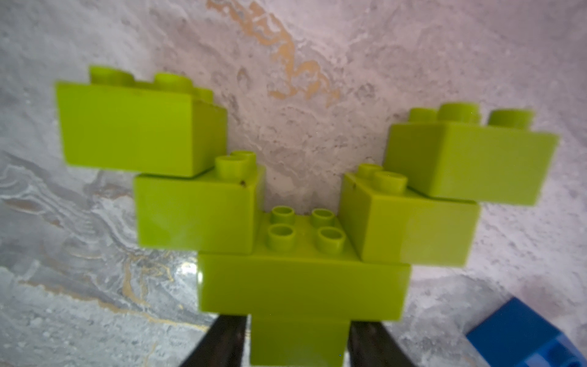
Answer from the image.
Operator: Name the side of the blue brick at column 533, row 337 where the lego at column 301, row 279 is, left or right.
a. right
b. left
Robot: b.
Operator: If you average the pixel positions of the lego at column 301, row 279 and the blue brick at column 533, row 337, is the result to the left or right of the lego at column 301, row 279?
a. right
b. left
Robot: a.
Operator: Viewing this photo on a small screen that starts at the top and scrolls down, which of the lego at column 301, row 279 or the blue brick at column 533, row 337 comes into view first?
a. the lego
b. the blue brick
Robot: a.
